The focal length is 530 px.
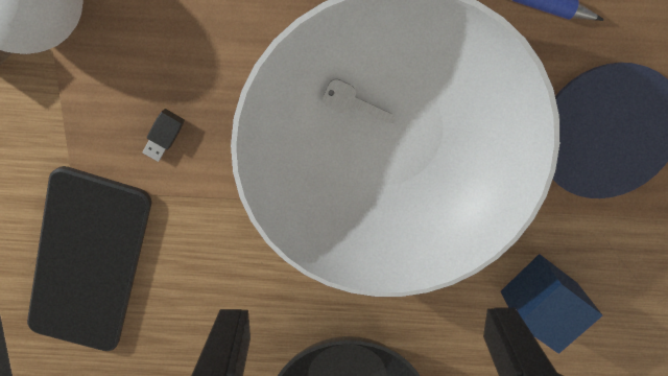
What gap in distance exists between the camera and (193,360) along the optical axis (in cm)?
43.2

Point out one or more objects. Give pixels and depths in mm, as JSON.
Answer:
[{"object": "coaster", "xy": [612, 130], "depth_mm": 353}, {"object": "phone", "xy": [87, 258], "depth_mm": 385}, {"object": "cube", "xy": [550, 304], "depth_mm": 363}, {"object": "plug", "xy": [163, 134], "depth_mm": 348}, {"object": "bowl", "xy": [409, 170], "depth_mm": 364}]

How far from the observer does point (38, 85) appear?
0.35 metres

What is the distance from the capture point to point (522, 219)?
324 mm

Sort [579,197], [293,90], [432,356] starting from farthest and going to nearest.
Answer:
[432,356], [579,197], [293,90]

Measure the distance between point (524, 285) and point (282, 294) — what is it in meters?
0.18

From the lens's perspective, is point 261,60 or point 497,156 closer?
point 261,60

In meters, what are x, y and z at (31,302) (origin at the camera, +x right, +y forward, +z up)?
(-0.227, 0.399, -0.086)

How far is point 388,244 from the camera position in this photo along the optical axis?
36.5cm

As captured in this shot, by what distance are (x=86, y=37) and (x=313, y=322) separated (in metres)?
0.26

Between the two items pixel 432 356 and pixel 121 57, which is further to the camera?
pixel 432 356

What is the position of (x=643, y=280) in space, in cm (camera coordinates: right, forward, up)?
(23.5, 40.4, -7.0)

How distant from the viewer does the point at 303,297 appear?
40.9 cm

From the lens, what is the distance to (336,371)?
16.99 inches

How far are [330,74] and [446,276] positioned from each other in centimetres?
14.8

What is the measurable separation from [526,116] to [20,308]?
395 millimetres

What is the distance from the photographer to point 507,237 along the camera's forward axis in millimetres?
328

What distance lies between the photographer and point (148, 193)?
375 millimetres
